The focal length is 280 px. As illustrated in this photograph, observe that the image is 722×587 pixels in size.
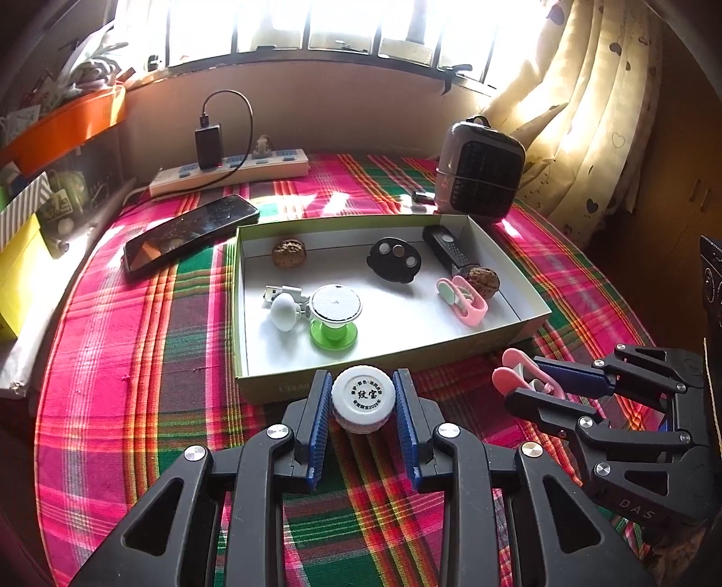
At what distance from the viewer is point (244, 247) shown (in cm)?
23.3

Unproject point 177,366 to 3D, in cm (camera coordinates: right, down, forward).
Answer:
(-13.1, 4.2, 16.4)

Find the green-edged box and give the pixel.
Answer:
[393,361]

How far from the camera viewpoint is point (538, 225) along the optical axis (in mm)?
412

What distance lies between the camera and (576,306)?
27.0 centimetres

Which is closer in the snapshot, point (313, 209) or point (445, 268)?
point (445, 268)

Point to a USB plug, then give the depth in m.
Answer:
(274,295), 0.197 m

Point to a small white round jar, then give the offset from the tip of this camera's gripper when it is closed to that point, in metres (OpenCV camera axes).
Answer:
[363,398], offset (0.001, 0.003, -0.021)

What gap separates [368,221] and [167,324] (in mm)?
202

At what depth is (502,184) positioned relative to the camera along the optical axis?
30.6cm

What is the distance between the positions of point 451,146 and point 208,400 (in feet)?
1.17

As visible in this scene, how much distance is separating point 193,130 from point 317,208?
36.8 centimetres

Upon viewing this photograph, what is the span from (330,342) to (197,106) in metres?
0.53

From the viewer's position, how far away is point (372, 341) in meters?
0.20

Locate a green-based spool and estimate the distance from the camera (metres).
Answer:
[335, 319], 0.167 metres

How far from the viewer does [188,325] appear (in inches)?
7.41

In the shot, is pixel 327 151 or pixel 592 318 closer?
pixel 592 318

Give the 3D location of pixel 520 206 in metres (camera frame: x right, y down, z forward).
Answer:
(0.318, -0.199, 0.461)

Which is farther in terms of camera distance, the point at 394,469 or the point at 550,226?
the point at 550,226

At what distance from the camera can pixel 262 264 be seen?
237mm

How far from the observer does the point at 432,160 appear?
0.56 metres
